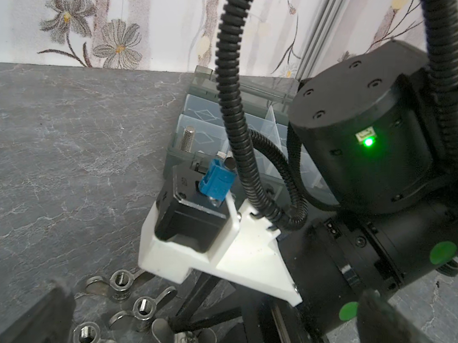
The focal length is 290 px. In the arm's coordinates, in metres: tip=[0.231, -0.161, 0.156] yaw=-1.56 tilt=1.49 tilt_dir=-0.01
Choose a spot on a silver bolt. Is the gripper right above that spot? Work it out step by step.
Silver bolt: at (188, 138)
Where the gripper would land: below the image
Gap right in the image ~ 0.000 m
Gap up in the image ~ 0.258 m
Image right, in the arm's axes = (cos(yaw), sin(yaw)) = (cos(-1.56), sin(-1.56)) = (0.011, -1.000)
Image up, in the arm's axes = (-sin(yaw), cos(yaw)) = (1.000, 0.011)
Move = gap right * image right + gap up * image up = 0.000 * (0.011, -1.000) + 0.258 * (1.000, 0.011) = (0.258, 0.003) m
New position = tip + move = (0.231, -0.161) + (0.258, 0.003) = (0.489, -0.158) m
Distance to move = sqrt(0.258**2 + 0.003**2) = 0.258 m
Lined up (within 0.02 m)? 0.258 >= 0.02, so no
